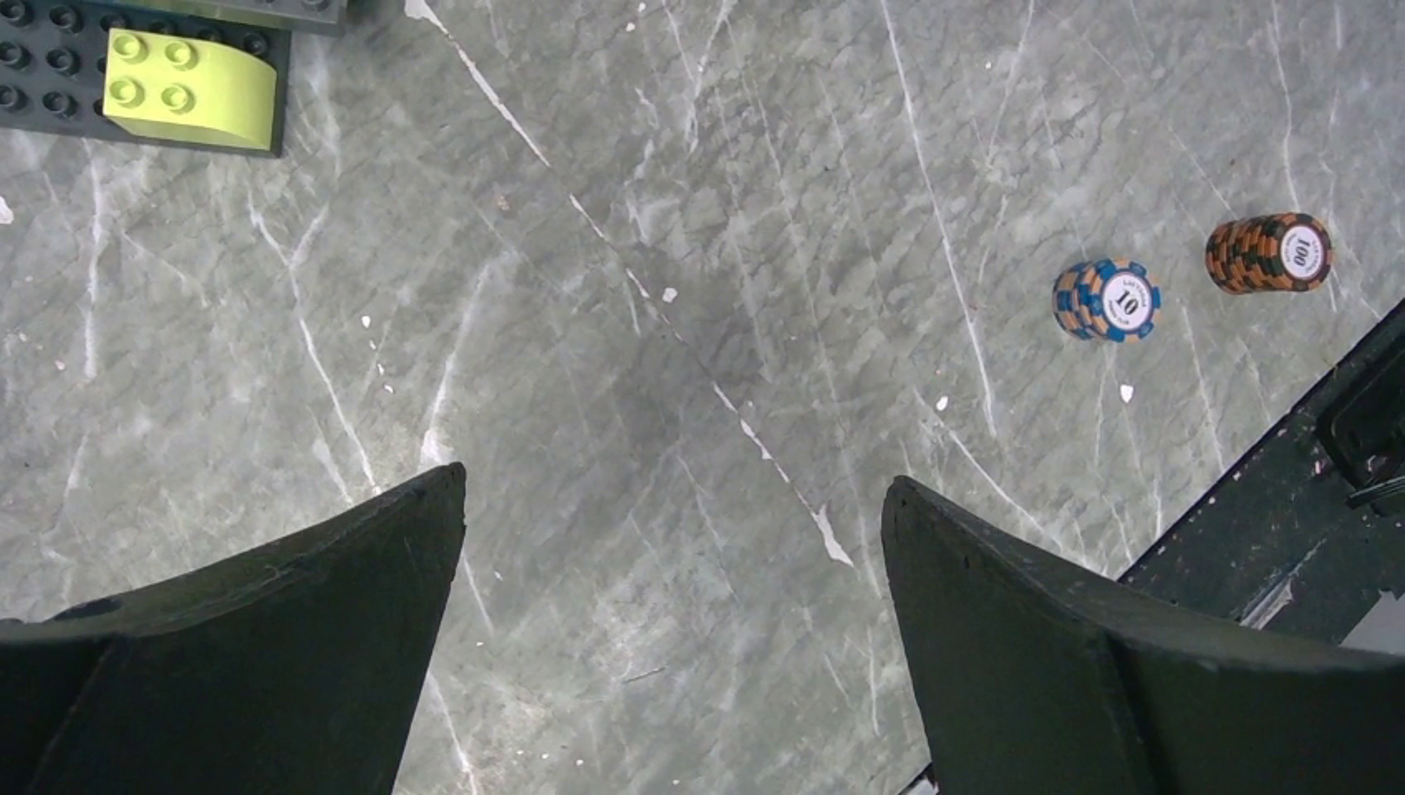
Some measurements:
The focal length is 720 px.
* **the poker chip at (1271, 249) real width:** 3.8cm
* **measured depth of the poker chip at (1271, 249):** 35.4cm
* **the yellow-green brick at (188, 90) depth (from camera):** 25.5cm
